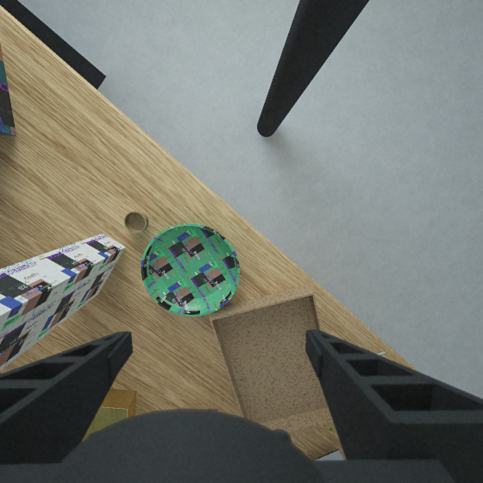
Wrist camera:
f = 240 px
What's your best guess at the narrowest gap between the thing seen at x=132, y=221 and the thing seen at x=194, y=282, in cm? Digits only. 1.9
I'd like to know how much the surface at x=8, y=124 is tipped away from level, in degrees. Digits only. 90
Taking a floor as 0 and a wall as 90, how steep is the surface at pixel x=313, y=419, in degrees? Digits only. 90
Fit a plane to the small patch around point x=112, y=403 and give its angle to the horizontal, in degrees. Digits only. 89
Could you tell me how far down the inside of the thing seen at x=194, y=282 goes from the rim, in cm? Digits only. 2.1
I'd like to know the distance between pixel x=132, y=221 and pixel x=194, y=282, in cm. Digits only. 12.6
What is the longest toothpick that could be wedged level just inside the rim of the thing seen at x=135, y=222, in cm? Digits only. 2.7
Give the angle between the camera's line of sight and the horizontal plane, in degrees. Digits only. 77
